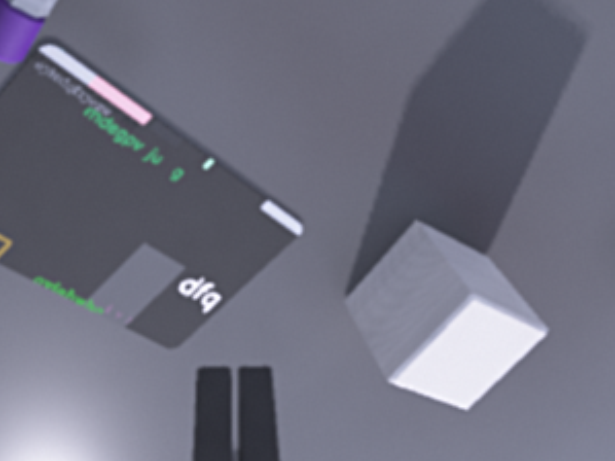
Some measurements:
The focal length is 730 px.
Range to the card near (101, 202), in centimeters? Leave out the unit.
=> 17.3
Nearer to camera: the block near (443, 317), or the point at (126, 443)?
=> block near (443, 317)
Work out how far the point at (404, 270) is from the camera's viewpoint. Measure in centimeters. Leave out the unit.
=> 20.8
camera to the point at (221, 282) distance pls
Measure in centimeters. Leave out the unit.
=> 20.2
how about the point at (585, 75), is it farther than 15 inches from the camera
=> No
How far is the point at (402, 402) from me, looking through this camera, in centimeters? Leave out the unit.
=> 26.4
